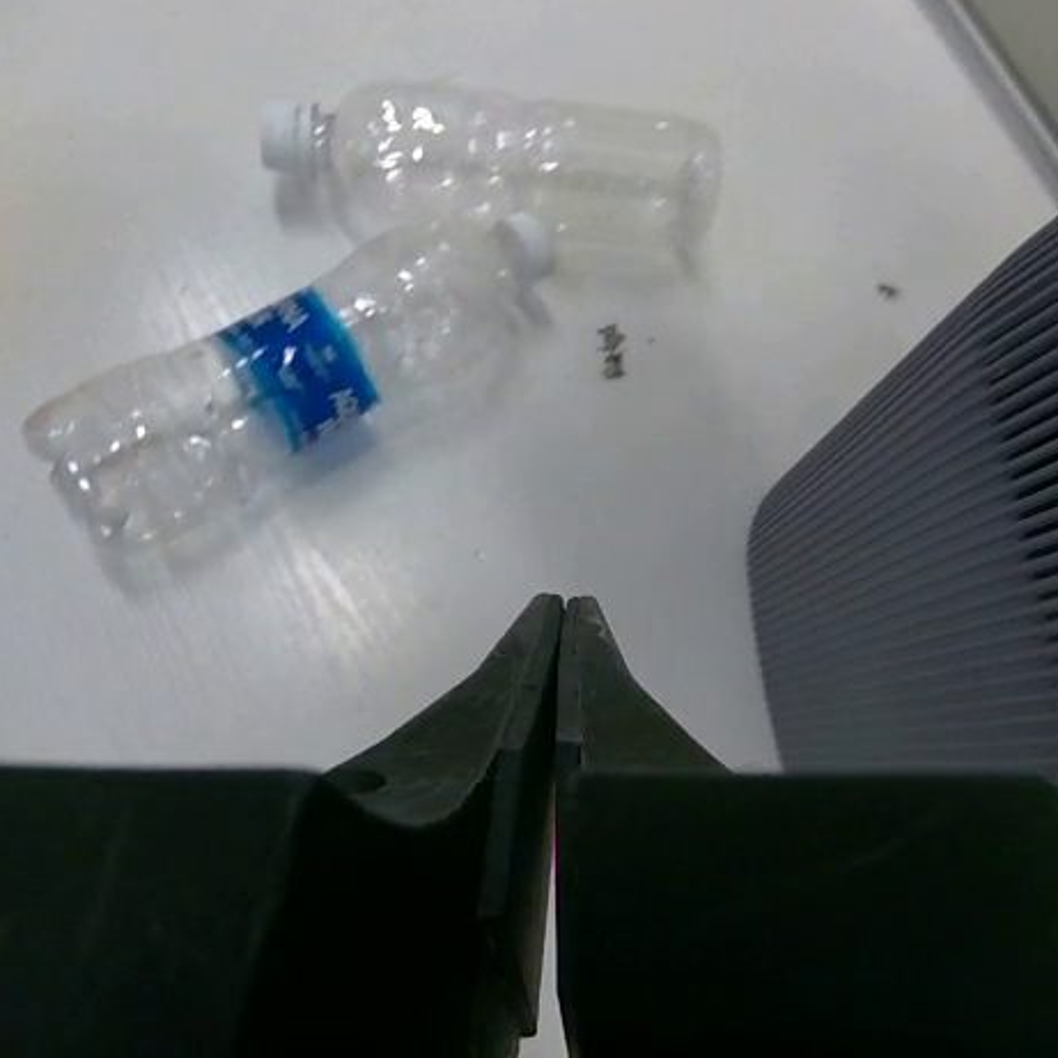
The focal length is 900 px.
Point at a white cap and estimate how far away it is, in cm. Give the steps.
Position in the image: (524, 237)
Edges: (513, 214), (544, 275)
Size in pixels = √((544 - 513)² + (275 - 214)²) = 68 px
Real size ≈ 3.0 cm
Depth = focal length × real size / size in pixels = 900 × 3.0 / 68 = 39.7 cm
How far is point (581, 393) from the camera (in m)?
0.43
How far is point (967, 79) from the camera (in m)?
0.56
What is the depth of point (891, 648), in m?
0.29
